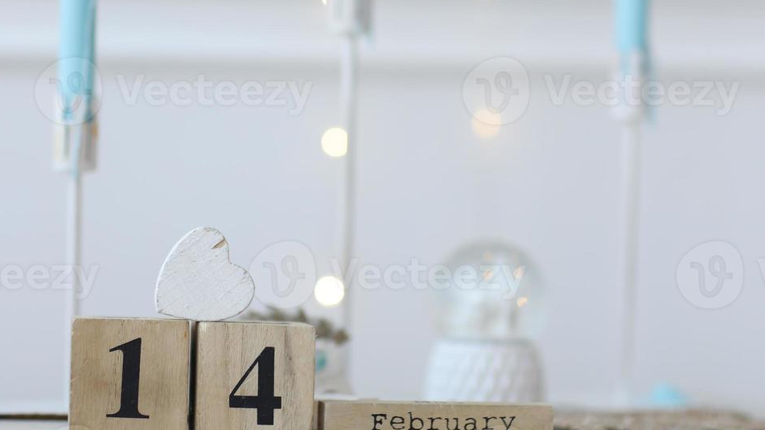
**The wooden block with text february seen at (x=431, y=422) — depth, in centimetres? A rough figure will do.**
86 centimetres

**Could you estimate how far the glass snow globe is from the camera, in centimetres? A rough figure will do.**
101 centimetres

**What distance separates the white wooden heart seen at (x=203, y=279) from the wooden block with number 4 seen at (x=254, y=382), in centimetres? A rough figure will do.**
5 centimetres

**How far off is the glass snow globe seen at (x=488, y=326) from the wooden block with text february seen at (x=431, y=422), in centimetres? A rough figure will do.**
16 centimetres

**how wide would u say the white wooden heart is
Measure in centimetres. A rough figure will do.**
4 centimetres

